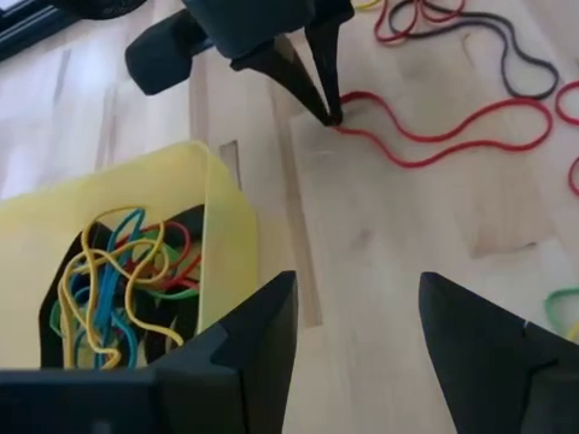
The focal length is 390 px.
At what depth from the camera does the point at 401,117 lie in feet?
0.831

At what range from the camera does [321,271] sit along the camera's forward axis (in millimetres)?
233

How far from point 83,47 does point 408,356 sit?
0.478m

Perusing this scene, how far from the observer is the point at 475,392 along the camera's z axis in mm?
72

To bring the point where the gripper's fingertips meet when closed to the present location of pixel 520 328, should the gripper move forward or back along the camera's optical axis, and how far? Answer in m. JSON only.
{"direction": "back", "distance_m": 0.040}

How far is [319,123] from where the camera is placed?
28.0 centimetres

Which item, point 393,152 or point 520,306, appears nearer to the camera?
point 520,306

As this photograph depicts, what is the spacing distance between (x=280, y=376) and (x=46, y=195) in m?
0.250

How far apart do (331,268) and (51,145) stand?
0.331 metres

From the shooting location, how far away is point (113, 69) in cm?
41.9

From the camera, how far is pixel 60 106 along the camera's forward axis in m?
0.431

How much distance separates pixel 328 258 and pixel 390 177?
0.207ft

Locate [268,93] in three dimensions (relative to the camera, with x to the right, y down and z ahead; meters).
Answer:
(-0.016, -0.098, 0.313)

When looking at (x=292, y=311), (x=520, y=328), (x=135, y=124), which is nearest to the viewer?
(x=520, y=328)

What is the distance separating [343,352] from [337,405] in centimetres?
2.7

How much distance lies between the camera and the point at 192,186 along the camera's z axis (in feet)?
0.848

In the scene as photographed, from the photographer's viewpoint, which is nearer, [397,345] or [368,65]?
[397,345]

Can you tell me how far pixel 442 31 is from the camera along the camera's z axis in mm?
267

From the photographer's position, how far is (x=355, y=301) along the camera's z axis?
0.712 ft

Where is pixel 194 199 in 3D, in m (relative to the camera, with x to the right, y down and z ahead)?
(-0.063, -0.012, 0.271)

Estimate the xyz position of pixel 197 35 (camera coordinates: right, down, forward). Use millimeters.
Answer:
(-56, -112, 247)

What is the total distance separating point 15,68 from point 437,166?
1.751 ft

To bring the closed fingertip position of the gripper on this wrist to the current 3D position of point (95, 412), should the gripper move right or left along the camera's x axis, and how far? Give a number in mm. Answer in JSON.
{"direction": "left", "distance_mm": 38}

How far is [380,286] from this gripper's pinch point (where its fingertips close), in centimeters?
11.3

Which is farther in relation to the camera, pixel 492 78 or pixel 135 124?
pixel 135 124

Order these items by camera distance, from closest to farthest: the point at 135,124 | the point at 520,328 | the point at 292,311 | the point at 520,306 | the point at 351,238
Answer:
the point at 520,328 < the point at 292,311 < the point at 520,306 < the point at 351,238 < the point at 135,124

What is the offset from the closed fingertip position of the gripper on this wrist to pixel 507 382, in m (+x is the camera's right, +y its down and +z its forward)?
(0.016, 0.008, -0.047)
